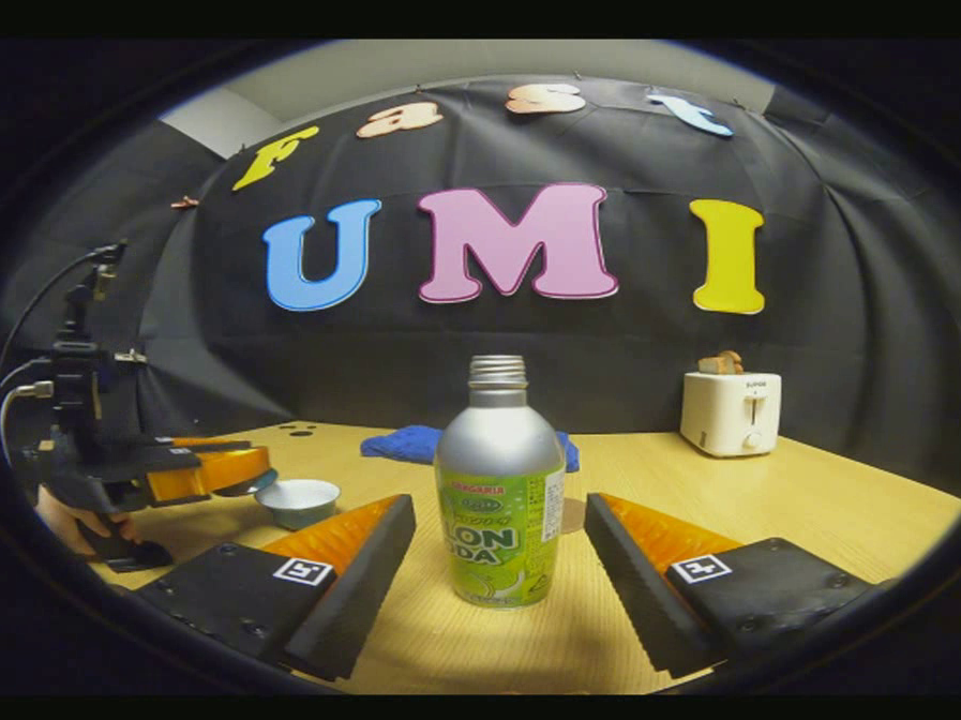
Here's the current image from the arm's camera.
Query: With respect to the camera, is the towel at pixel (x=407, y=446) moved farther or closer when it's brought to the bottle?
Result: Closer.
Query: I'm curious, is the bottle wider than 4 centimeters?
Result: Yes.
